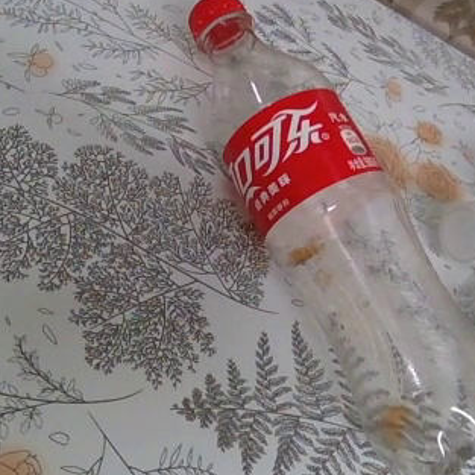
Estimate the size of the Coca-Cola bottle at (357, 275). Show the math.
Actual size ≈ 23.6 cm
Edges: (192, 10), (471, 457)
Size in pixels = √((471 - 192)² + (457 - 10)²) = 527 px
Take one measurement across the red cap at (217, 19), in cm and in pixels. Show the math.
Actual size ≈ 2.9 cm
Edges: (191, 33), (243, 7)
Size in pixels = √((243 - 191)² + (33 - 7)²) = 58 px
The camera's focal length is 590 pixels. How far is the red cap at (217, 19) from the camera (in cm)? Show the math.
Depth = focal length · actual size / size in pixels = 590 · 2.9 / 58 = 29.5 cm
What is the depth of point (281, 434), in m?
0.24
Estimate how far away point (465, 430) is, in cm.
21.4
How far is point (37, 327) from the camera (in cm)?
22.8
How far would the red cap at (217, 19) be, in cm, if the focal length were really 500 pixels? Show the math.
Depth = focal length · actual size / size in pixels = 500 · 2.9 / 58 = 25.0 cm
